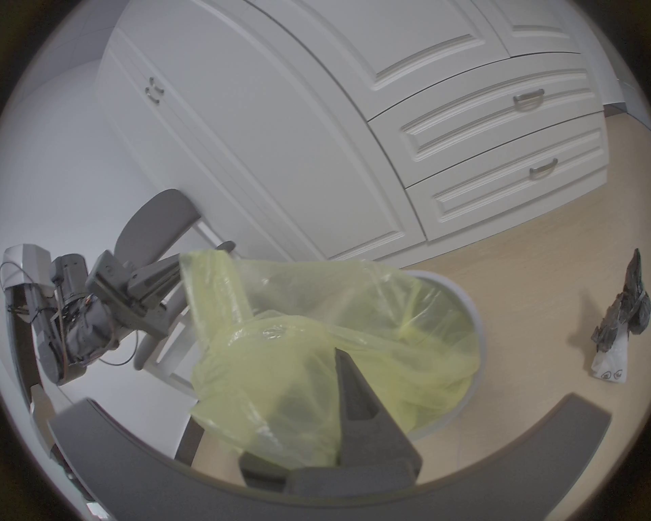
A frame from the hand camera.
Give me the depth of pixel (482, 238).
The distance between the lens and pixel (482, 238) is 42.2 cm.
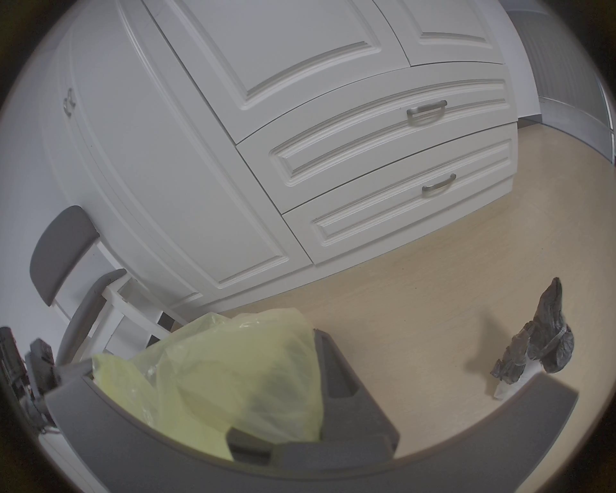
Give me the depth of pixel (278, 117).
The distance between the lens and pixel (278, 117) is 26.0 cm.
